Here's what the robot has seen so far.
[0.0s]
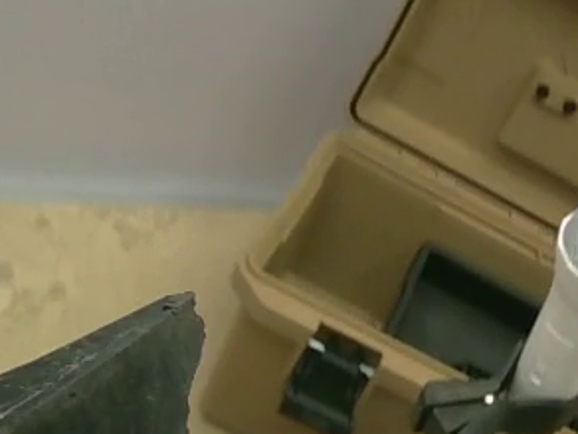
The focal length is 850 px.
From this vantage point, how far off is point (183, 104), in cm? 84.1 centimetres.
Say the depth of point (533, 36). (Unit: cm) 72.6 centimetres.
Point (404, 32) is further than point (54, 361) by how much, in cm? 63.0 centimetres.
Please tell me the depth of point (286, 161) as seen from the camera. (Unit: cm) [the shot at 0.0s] 93.7 centimetres.
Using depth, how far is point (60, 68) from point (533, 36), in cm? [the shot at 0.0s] 40.5 centimetres.
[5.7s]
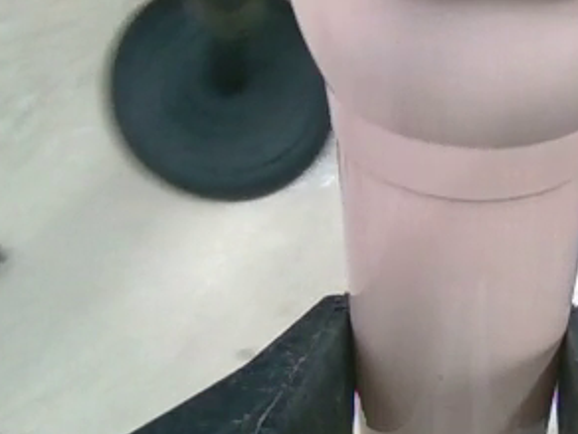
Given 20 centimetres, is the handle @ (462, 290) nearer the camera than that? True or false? True.
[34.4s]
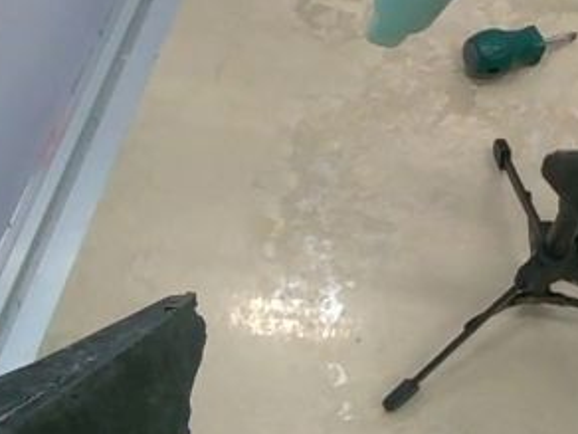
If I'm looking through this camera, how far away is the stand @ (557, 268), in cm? 45.6 centimetres.
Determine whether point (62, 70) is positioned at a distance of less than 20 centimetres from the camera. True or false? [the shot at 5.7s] False.
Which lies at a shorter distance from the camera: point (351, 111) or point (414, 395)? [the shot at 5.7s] Point (351, 111).
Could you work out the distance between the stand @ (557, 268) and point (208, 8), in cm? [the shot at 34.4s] 33.2 centimetres.
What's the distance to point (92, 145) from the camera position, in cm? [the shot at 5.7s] 42.8 centimetres.
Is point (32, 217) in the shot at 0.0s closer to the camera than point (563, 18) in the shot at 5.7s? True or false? False.
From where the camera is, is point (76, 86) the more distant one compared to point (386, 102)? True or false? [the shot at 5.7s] True.
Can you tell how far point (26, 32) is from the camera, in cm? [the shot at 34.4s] 59.0 centimetres.
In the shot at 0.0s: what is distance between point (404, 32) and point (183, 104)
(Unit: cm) 22.4 centimetres.
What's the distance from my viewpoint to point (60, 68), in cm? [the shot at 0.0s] 77.9 centimetres.
